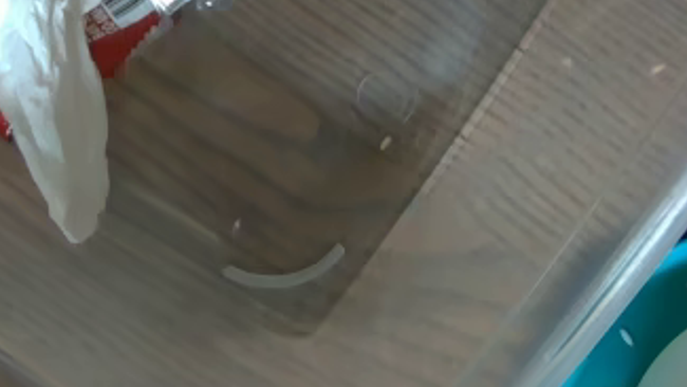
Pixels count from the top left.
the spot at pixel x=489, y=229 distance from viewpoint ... 22.0 cm
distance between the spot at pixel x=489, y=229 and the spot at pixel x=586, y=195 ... 3.1 cm
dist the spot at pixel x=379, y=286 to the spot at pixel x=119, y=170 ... 9.0 cm
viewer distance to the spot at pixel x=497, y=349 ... 22.8 cm
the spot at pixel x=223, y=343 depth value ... 22.1 cm
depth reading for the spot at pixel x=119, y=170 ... 20.8 cm
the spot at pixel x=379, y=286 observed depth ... 22.1 cm
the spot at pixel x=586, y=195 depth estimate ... 22.1 cm
